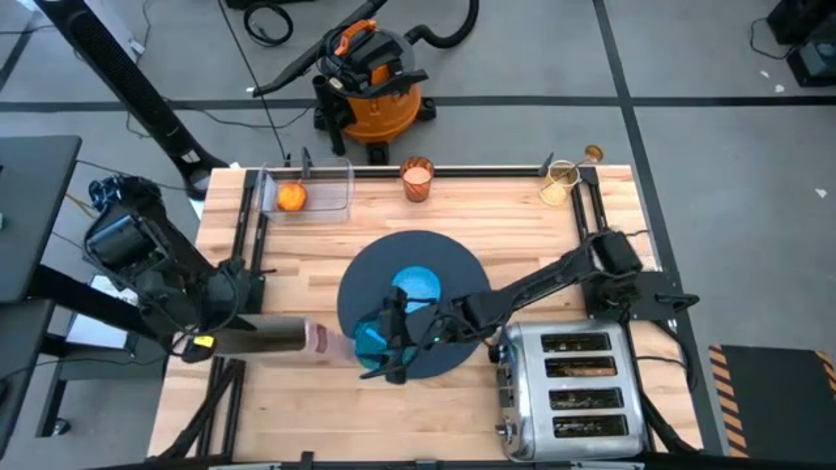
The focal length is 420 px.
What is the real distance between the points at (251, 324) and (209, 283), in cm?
11.4
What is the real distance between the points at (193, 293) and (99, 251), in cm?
12.9
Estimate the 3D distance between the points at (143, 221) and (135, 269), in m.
0.07
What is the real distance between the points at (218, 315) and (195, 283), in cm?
6.3
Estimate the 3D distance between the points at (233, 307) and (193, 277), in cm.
7.4
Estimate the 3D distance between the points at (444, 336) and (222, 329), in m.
0.35
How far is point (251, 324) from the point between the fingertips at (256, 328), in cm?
2.0
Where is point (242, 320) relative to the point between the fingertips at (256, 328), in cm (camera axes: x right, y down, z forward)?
-1.0, -2.1, -3.5
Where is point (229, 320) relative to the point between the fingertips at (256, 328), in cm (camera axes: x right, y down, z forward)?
-1.8, -2.7, -6.7
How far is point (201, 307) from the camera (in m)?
0.61
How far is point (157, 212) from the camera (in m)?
0.78
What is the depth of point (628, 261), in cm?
67.2
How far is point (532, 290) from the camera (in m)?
0.69
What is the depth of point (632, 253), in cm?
68.1
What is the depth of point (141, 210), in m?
0.76
